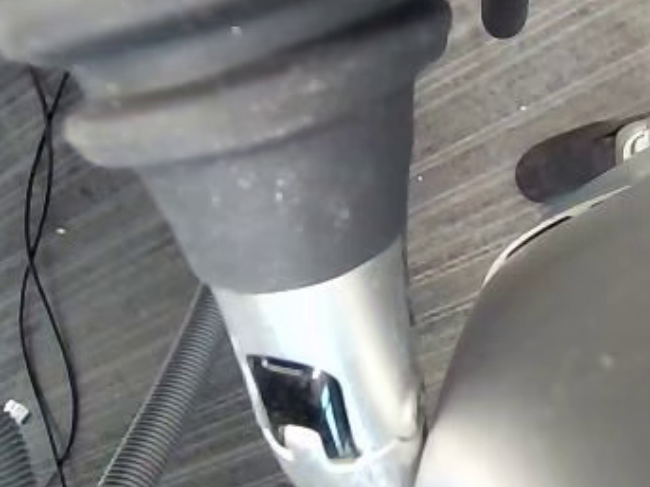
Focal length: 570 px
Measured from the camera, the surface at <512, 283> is 10 cm away.
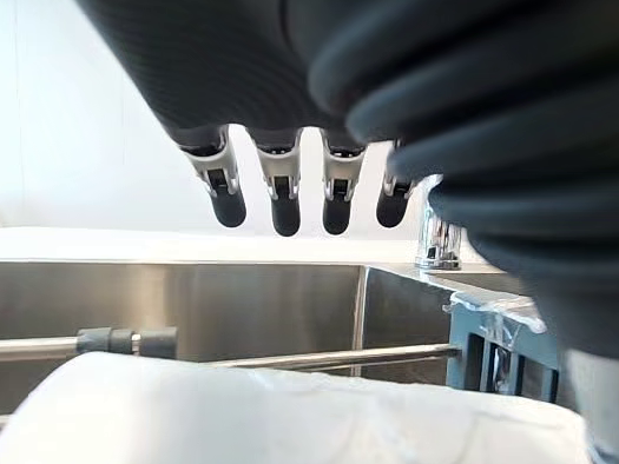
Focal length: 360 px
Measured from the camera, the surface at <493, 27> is 5 cm away.
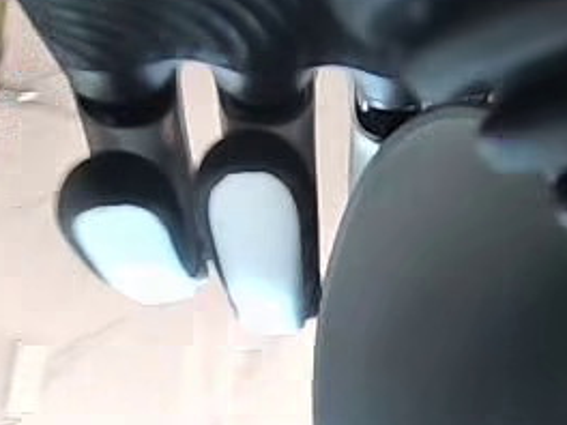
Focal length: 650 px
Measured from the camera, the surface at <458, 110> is 10 cm away.
